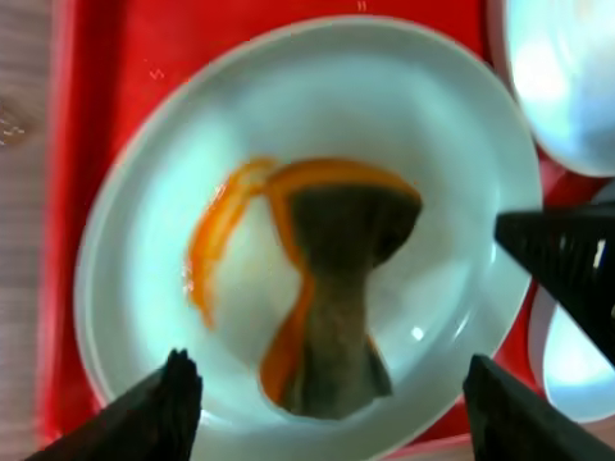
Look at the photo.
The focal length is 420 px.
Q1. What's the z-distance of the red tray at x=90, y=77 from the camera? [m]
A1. The red tray at x=90, y=77 sits about 0.125m away.

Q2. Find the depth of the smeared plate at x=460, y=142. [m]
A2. About 0.171m from the camera.

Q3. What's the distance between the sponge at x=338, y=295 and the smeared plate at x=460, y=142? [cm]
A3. Roughly 8.2cm.

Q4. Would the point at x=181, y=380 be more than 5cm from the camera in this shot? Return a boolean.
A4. true

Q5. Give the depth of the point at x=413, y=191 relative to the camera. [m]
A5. Depth: 0.167m.

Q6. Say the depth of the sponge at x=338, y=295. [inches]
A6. 6.0in.

